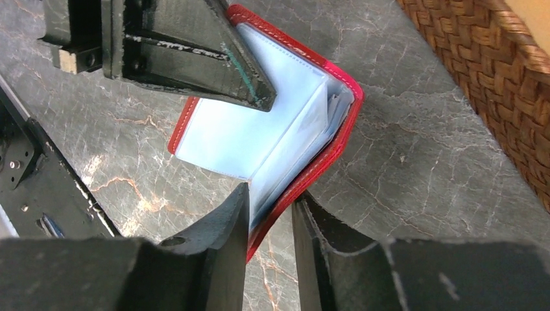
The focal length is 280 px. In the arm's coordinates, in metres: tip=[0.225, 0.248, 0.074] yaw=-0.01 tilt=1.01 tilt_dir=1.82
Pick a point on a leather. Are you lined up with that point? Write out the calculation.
Leather: pixel (239, 15)
Going straight down, the gripper lands at: (270, 187)
Offset right in the picture ≈ -0.009 m
Offset up in the picture ≈ 0.087 m
Picture right, in the arm's axes = (cos(yaw), sin(yaw)) = (cos(-0.01), sin(-0.01)) = (1.000, -0.010)
Picture up, in the arm's axes = (-sin(yaw), cos(yaw)) = (0.010, 1.000)
Move = offset right · picture right + offset up · picture up = -0.009 · (1.000, -0.010) + 0.087 · (0.010, 1.000) = (-0.008, 0.087) m
New position = tip + move = (0.225, 0.248) + (-0.008, 0.087) = (0.217, 0.335) m
Length of the move = √((-0.008)² + 0.087²) = 0.087 m
Lined up (within 0.02 m)? 0.087 ≥ 0.02, so no
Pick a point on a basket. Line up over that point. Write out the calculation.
Basket: pixel (476, 34)
Going straight down, the gripper lands at: (270, 187)
Offset right in the picture ≈ 0.098 m
Offset up in the picture ≈ 0.071 m
Picture right, in the arm's axes = (cos(yaw), sin(yaw)) = (cos(-0.01), sin(-0.01)) = (1.000, -0.010)
Picture up, in the arm's axes = (-sin(yaw), cos(yaw)) = (0.010, 1.000)
Move = offset right · picture right + offset up · picture up = 0.098 · (1.000, -0.010) + 0.071 · (0.010, 1.000) = (0.099, 0.070) m
New position = tip + move = (0.225, 0.248) + (0.099, 0.070) = (0.324, 0.318) m
Length of the move = √(0.099² + 0.070²) = 0.121 m
Lined up already (within 0.02 m)? 0.121 ≥ 0.02, so no
